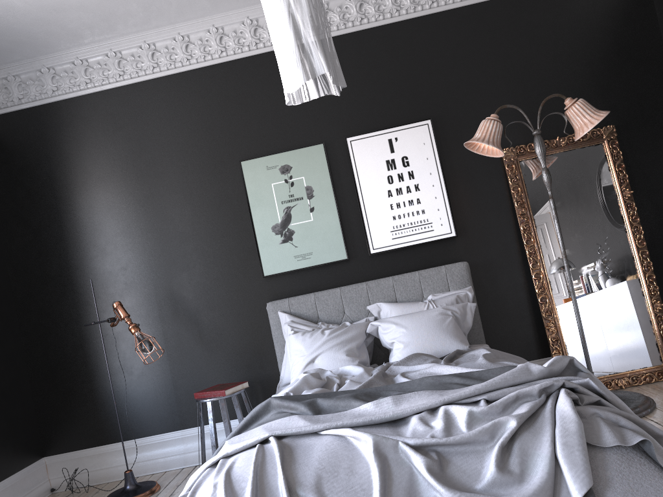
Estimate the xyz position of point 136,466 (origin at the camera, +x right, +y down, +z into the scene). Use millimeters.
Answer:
(-1749, 1861, 5161)

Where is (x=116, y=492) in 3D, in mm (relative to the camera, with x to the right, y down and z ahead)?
(-1731, 1873, 4629)

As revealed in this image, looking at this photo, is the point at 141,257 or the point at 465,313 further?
the point at 141,257

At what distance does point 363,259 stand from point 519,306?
56.1 inches

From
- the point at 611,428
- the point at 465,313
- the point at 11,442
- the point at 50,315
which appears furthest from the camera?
the point at 50,315

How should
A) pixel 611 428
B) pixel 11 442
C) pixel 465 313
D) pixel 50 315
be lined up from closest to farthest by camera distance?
pixel 611 428 < pixel 465 313 < pixel 11 442 < pixel 50 315

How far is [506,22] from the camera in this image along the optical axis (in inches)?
200

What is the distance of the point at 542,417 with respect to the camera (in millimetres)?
2418

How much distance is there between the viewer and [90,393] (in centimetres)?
524

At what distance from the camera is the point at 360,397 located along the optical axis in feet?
9.73

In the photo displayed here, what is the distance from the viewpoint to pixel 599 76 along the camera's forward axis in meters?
5.03

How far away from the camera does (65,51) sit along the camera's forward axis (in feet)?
17.1

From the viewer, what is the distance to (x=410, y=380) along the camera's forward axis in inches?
124

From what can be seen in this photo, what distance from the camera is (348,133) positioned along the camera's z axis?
5.16 m

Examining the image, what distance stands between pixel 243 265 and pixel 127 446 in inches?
77.0

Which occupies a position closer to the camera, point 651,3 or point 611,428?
point 611,428

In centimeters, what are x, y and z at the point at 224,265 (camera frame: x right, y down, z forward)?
(-97, 5, 520)

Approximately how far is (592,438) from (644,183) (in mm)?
3423

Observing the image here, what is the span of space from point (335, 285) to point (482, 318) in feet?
4.37

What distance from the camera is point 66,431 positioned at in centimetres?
525

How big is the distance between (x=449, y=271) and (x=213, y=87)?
2692 mm

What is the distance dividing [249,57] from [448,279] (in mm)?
2681

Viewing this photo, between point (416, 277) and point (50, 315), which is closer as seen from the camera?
point (416, 277)
